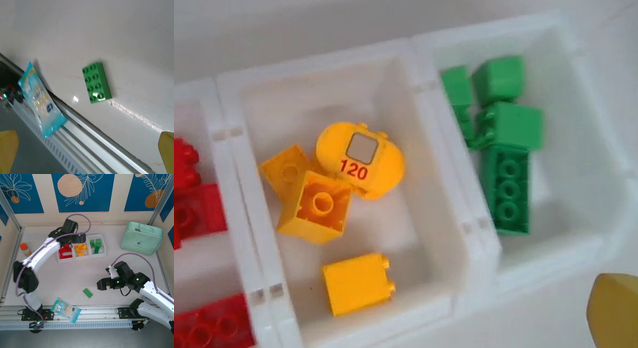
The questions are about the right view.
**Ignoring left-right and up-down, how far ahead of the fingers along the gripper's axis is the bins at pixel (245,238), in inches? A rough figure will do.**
4 in.

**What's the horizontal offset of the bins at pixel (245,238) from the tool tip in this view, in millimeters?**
Left by 67 mm.

